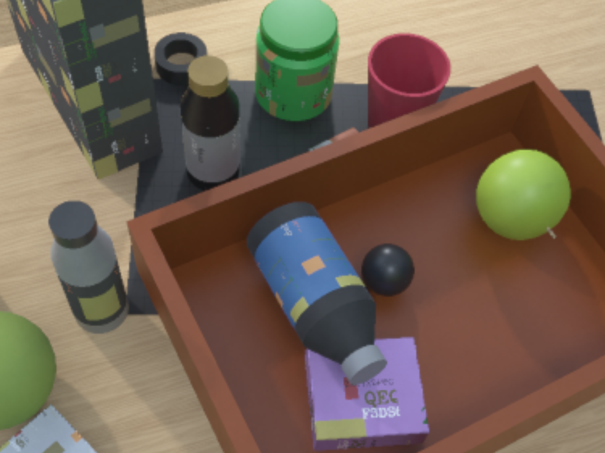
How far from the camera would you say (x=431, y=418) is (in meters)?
0.64

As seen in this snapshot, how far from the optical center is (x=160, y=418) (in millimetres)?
627

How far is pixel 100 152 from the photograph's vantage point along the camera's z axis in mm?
704

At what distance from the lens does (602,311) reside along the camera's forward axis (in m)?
0.69

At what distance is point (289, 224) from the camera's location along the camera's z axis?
621mm

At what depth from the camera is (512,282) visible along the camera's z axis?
70.2cm

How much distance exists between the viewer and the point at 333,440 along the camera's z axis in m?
0.60

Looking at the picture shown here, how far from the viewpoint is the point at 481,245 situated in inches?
28.32

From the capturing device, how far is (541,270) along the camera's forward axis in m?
0.71
